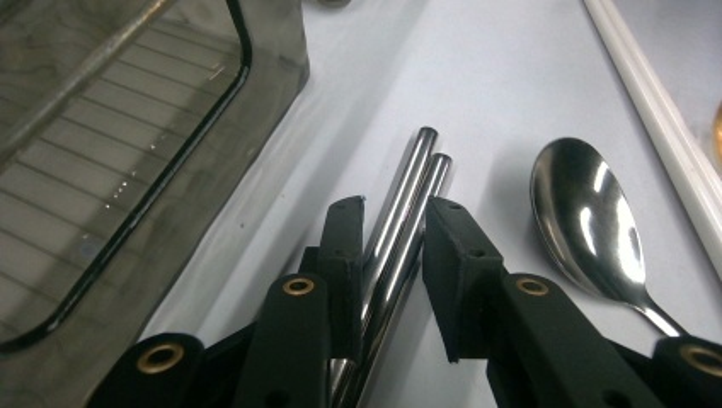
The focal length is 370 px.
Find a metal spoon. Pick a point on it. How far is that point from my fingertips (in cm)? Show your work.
Where the fingertips would meet: pixel (392, 228), depth ≈ 11.4 cm
Metal spoon: pixel (583, 213), depth ≈ 9.8 cm
Ahead = object depth − fingertip depth = 9.8 − 11.4 = -1.6 cm
Right of the fingertips ≈ 5.0 cm
Down from the fingertips ≈ -0.5 cm
Straight-line distance = √(ahead² + right² + down²) = √((-1.6)² + 5.0² + (-0.5)²) = 5.3 cm
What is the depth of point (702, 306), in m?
0.106
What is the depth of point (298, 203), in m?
0.119
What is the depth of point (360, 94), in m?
0.139
